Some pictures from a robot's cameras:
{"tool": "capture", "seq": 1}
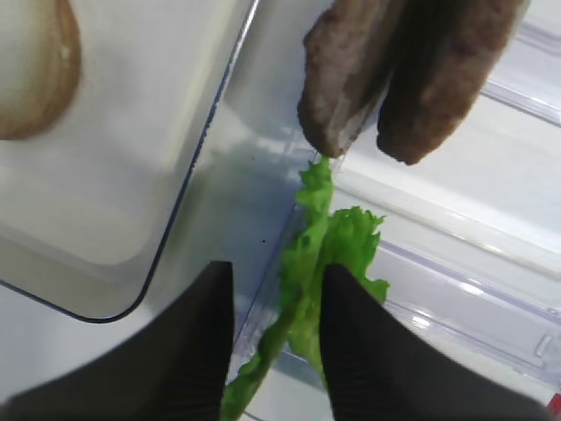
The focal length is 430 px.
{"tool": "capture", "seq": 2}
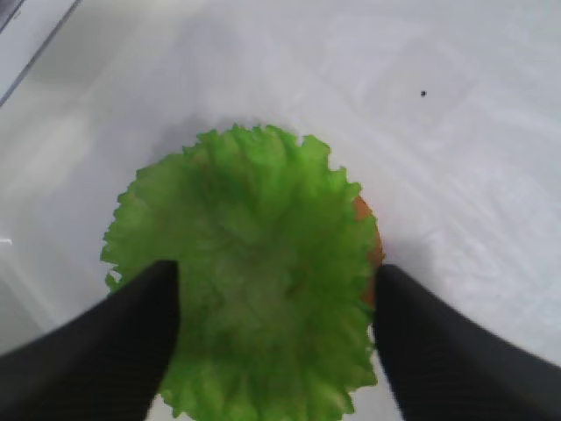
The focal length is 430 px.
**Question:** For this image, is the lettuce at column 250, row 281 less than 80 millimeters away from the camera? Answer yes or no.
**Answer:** no

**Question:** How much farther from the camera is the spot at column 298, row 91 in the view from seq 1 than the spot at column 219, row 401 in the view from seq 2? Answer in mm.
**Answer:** 84 millimeters

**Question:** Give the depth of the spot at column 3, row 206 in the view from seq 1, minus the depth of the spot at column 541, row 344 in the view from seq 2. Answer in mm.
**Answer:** 87 millimeters

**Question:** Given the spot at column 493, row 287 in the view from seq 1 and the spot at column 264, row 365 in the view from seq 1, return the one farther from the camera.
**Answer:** the spot at column 493, row 287 in the view from seq 1

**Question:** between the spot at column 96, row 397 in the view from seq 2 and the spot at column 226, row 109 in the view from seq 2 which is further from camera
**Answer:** the spot at column 226, row 109 in the view from seq 2

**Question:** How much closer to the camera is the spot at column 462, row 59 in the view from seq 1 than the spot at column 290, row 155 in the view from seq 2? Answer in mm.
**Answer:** 33 millimeters

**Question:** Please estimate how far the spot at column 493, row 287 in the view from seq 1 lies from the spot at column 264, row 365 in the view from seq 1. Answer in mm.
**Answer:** 143 millimeters

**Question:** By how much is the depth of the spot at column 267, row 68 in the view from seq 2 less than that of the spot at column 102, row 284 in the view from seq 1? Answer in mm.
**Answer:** 63 millimeters

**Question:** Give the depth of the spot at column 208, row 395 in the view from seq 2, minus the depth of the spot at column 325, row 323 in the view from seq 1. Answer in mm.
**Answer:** 20 millimeters

